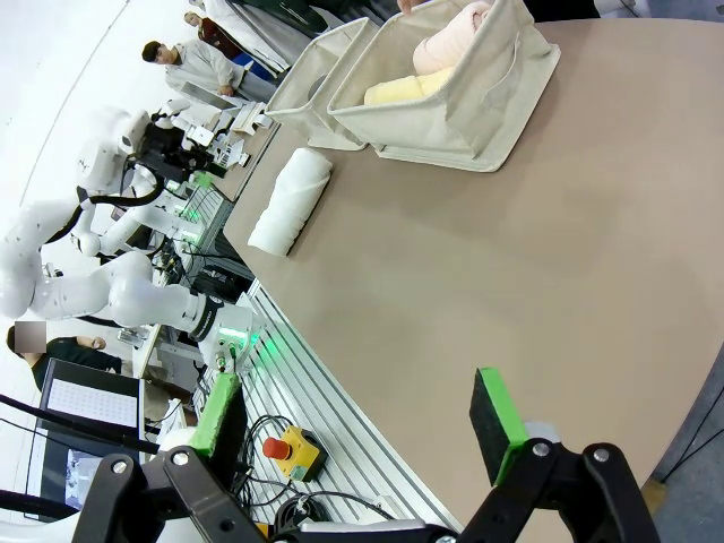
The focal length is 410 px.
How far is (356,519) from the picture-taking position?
1.892ft

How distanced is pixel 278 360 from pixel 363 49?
0.698 meters

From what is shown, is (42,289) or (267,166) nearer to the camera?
(42,289)

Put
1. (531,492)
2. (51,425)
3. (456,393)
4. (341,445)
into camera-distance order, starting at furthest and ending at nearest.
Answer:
(51,425) > (341,445) > (456,393) > (531,492)

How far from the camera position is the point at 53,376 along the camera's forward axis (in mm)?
1030

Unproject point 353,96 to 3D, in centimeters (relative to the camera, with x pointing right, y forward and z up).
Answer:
(-1.6, 61.2, 29.4)

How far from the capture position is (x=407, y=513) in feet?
1.700

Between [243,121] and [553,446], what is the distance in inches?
110.18

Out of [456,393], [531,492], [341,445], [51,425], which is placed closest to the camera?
[531,492]

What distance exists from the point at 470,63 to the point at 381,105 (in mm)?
120

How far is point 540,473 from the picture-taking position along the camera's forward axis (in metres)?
0.081

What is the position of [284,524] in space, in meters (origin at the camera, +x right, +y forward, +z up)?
(-0.149, 0.670, -0.463)

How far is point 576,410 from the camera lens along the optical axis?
0.951 feet

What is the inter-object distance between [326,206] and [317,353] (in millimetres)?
285

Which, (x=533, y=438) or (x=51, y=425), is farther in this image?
(x=51, y=425)

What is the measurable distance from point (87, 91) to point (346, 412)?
171.95 inches

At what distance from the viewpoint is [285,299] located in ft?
2.351

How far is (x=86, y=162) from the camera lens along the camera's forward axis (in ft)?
2.172

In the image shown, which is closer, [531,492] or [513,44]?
[531,492]

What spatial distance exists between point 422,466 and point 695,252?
321 mm

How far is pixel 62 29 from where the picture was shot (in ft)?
9.224

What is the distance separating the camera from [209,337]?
104.6cm

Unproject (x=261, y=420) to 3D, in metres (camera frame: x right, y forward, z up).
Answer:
(-0.232, 0.879, -0.321)
